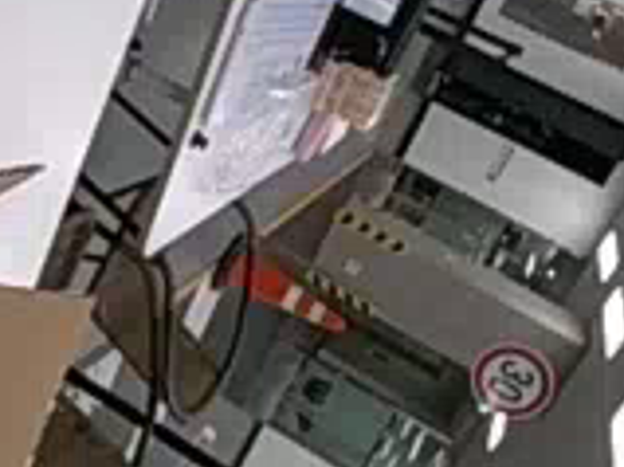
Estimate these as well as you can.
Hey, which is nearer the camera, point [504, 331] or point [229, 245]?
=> point [229, 245]
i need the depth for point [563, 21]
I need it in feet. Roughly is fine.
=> 33
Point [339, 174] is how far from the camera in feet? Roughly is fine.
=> 25
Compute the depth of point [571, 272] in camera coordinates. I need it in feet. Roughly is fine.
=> 35
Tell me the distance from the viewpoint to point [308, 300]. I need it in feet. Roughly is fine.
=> 17
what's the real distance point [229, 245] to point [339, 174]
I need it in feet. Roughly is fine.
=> 8
